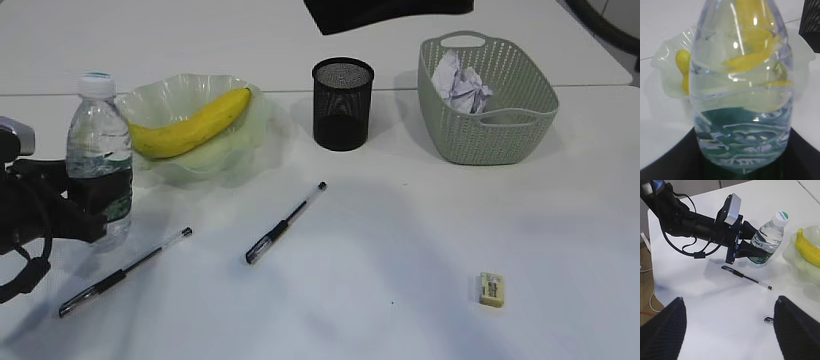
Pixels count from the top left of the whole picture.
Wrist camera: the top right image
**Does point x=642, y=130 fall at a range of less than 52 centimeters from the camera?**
yep

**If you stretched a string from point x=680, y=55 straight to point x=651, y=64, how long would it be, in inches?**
approx. 3.3 inches

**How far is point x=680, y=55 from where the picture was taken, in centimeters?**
approx. 17.6 centimeters

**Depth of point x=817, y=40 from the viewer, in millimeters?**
approx. 329 millimeters

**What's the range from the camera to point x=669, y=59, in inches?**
approx. 10.5 inches

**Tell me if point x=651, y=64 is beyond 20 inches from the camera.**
nope

